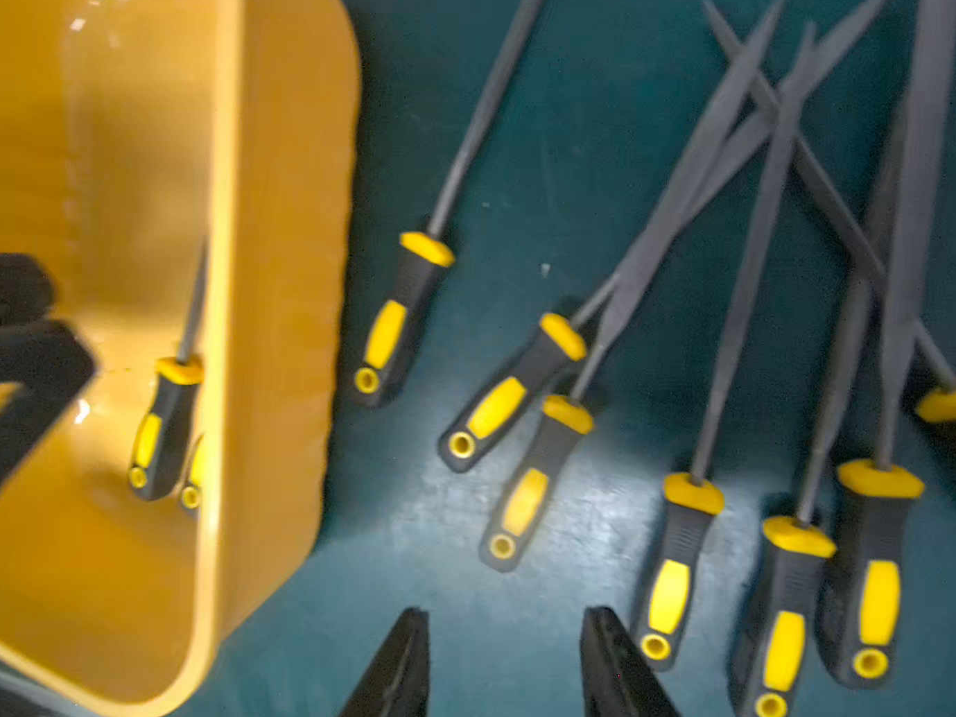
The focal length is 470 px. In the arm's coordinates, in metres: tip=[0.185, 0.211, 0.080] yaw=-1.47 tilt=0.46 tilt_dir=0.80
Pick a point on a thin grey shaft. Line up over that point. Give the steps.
Thin grey shaft: pixel (788, 117)
Spot straight below the gripper: (545, 515)
Offset right in the picture: about 0.066 m
Offset up in the picture: about 0.116 m
Picture right, in the arm's axes = (cos(yaw), sin(yaw)) = (cos(-1.47), sin(-1.47)) = (0.101, -0.995)
Picture up, in the arm's axes = (-sin(yaw), cos(yaw)) = (0.995, 0.101)
Move = offset right * picture right + offset up * picture up = 0.066 * (0.101, -0.995) + 0.116 * (0.995, 0.101) = (0.122, -0.054) m
New position = tip + move = (0.185, 0.211) + (0.122, -0.054) = (0.307, 0.157) m
Distance to move = sqrt(0.122^2 + (-0.054)^2) = 0.133 m
Lined up to begin with (within 0.02 m)? 0.133 >= 0.02, so no
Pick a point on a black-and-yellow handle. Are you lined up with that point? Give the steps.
Black-and-yellow handle: pixel (557, 345)
Spot straight below the gripper: (545, 515)
Offset right in the picture: about 0.003 m
Offset up in the picture: about 0.055 m
Picture right, in the arm's axes = (cos(yaw), sin(yaw)) = (cos(-1.47), sin(-1.47)) = (0.101, -0.995)
Picture up, in the arm's axes = (-sin(yaw), cos(yaw)) = (0.995, 0.101)
Move = offset right * picture right + offset up * picture up = 0.003 * (0.101, -0.995) + 0.055 * (0.995, 0.101) = (0.055, 0.003) m
New position = tip + move = (0.185, 0.211) + (0.055, 0.003) = (0.240, 0.214) m
Distance to move = sqrt(0.055^2 + 0.003^2) = 0.055 m
Lined up (within 0.02 m)? 0.055 >= 0.02, so no
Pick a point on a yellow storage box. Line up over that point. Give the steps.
Yellow storage box: pixel (76, 117)
Spot straight below the gripper: (545, 515)
Offset right in the picture: about -0.211 m
Offset up in the picture: about 0.144 m
Picture right, in the arm's axes = (cos(yaw), sin(yaw)) = (cos(-1.47), sin(-1.47)) = (0.101, -0.995)
Picture up, in the arm's axes = (-sin(yaw), cos(yaw)) = (0.995, 0.101)
Move = offset right * picture right + offset up * picture up = -0.211 * (0.101, -0.995) + 0.144 * (0.995, 0.101) = (0.122, 0.224) m
New position = tip + move = (0.185, 0.211) + (0.122, 0.224) = (0.307, 0.435) m
Distance to move = sqrt(0.122^2 + 0.224^2) = 0.255 m
Lined up to begin with (within 0.02 m)? 0.255 >= 0.02, so no
